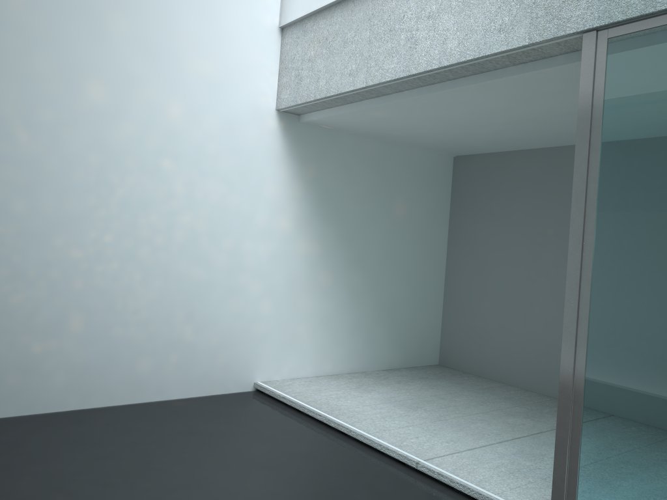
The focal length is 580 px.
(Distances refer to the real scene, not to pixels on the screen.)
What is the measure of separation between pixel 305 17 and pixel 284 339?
7.84 ft

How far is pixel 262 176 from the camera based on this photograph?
4.29 m

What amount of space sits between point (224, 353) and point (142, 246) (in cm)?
98

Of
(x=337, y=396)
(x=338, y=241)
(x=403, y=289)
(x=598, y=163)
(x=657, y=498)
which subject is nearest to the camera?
(x=657, y=498)

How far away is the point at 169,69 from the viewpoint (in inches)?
151

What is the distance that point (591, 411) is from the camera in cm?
228

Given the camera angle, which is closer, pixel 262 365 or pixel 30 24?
pixel 30 24

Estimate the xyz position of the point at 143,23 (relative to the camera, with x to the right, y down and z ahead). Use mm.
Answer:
(-1226, -1333, 3728)

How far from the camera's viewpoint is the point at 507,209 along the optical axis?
5.02m

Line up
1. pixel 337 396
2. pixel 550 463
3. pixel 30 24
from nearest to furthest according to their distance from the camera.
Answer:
pixel 550 463 < pixel 30 24 < pixel 337 396

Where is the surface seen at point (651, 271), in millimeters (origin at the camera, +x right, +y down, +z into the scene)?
(1177, 155, 2135)

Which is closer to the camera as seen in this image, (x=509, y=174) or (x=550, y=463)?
(x=550, y=463)

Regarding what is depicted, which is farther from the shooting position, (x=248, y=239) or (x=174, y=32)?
(x=248, y=239)

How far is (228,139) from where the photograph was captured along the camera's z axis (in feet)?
13.5

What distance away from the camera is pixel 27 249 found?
3.36 m

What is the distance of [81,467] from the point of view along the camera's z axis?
8.90 feet

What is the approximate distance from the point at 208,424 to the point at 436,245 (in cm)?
282

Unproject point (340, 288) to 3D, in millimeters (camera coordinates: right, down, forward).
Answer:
(62, 480, 4768)

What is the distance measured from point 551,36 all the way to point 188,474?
8.50 ft

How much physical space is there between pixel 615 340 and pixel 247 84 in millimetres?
2998

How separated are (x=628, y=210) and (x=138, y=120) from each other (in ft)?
9.51

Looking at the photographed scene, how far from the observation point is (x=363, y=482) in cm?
280

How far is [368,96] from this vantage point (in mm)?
3733
